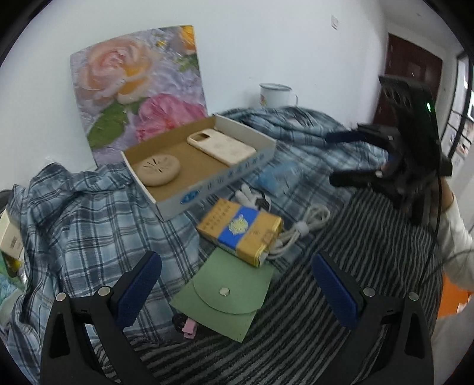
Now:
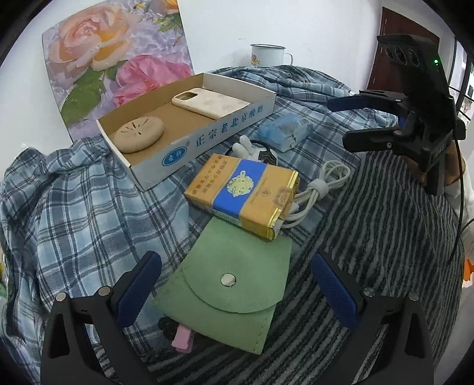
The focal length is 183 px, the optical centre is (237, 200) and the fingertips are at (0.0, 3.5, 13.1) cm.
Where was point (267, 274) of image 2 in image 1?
[252, 290]
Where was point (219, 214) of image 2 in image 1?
[222, 246]
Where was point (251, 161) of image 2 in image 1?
[248, 208]
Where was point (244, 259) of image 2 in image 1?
[237, 278]
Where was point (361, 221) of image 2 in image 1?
[334, 256]
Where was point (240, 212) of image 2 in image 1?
[236, 245]
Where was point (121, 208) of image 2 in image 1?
[145, 233]
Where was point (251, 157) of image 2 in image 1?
[249, 203]
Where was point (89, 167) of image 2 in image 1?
[114, 193]
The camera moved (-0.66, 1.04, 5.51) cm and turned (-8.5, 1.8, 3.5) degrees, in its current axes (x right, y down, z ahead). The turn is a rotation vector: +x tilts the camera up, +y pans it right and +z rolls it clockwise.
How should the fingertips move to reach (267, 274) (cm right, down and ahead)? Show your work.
Same point in image 1: (252, 290)
Lens distortion: small
Corrected for the turn = (252, 290) rotated by (8.5, -1.8, -3.5) degrees = (250, 257)
Shift in x = 250 - 267 = -17 px
Pixels from centre = 250 - 237 = 13 px
Depth = (focal length * move right - pixels from centre * move ahead) / shift = (183 * (-0.66) - 13 * 5.51) / (-17) = (-120.78 - 71.63) / (-17) = -192.41 / (-17) = 11.3 cm
Right of the camera ~ 2.1 cm
Down from the camera ~ 5.0 cm
From the fingertips = (right, down, depth) - fingertips = (2.1, 5.0, 11.3) - (0.0, 3.5, 13.1) = (2.1, 1.5, -1.8) cm
Would the fingertips close on that exact spot? maybe
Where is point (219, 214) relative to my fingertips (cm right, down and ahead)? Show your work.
Same point in image 1: (222, 246)
Lens distortion: small
Corrected for the turn = (222, 246) rotated by (8.5, -1.8, -3.5) degrees = (219, 219)
Shift in y = 219 - 214 = 5 px, too small to triangulate
Depth by eye ~ 14.3 cm
Right of the camera = (x - centre x) * depth / focal length = (219 - 237) * 14.3 / 183 = -1.4 cm
Down from the camera = (y - centre y) * depth / focal length = (214 - 200) * 14.3 / 183 = 1.1 cm
From the fingertips = (right, down, depth) - fingertips = (-1.4, 1.1, 14.3) - (0.0, 3.5, 13.1) = (-1.4, -2.4, 1.2) cm
Would the fingertips close on that exact spot? no
